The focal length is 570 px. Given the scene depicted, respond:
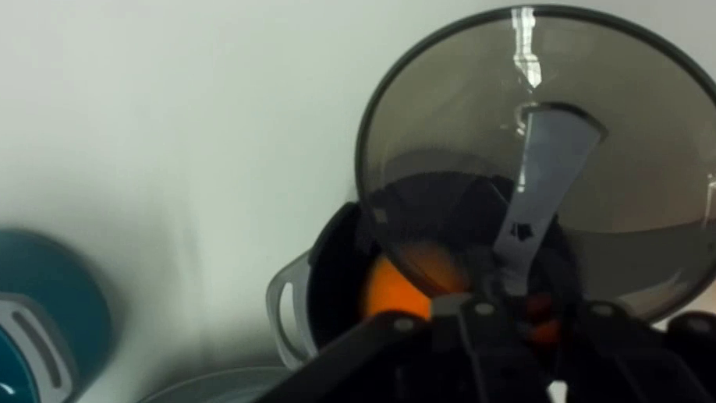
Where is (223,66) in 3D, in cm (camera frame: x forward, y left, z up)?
(29.4, 6.7, 6.7)

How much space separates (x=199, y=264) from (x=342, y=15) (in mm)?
155

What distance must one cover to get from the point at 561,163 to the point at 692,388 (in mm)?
79

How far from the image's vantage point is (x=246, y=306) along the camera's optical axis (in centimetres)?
33.0

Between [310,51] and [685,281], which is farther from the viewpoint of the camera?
[310,51]

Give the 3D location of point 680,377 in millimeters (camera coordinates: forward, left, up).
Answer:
(92, -54, -30)

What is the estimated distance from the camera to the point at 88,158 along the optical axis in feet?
1.03

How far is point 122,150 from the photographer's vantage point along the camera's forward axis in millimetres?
310

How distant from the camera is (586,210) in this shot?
163mm

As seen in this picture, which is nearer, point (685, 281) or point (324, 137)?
point (685, 281)

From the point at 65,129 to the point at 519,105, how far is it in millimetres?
247

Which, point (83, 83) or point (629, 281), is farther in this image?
point (83, 83)

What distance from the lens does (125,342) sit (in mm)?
341

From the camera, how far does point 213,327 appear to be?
0.34 m

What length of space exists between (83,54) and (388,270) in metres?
0.19

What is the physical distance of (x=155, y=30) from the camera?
0.29 metres

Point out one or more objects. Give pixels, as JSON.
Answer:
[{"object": "lid", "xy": [626, 165]}]

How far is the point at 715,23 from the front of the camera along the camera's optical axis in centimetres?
26.7
